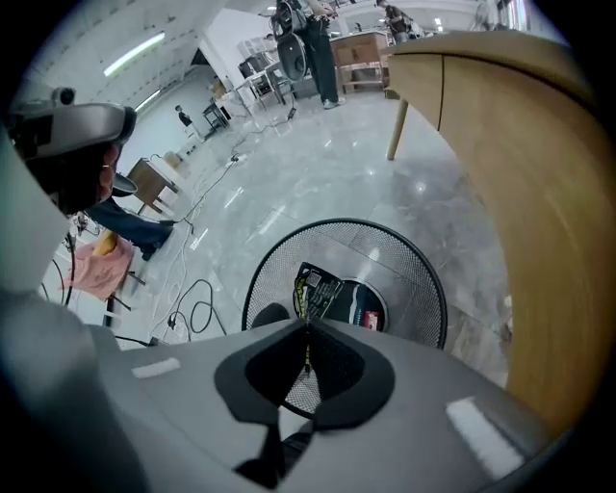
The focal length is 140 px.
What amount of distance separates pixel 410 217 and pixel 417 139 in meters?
0.581

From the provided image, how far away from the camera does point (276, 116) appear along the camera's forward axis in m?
1.601

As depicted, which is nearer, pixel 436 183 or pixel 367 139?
pixel 436 183

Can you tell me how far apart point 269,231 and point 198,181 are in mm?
1567

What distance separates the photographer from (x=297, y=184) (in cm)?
68.6

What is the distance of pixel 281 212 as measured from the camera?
0.631 metres

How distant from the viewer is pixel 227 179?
1.038 metres

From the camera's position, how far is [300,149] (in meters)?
0.860

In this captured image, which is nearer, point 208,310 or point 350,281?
point 350,281

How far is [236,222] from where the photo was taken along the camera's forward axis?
714 mm

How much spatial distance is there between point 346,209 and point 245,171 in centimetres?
86.7

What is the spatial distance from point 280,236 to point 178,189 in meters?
2.387

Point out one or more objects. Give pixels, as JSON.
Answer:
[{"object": "trash bin", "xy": [415, 275]}]

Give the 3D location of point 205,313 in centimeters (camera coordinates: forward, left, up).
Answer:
(52.7, 44.8, -29.7)

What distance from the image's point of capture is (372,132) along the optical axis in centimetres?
71.8

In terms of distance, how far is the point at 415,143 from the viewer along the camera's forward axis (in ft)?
1.863

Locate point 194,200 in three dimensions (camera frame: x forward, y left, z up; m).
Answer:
(1.131, 1.058, 0.424)

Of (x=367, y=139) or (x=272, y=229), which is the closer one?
(x=272, y=229)
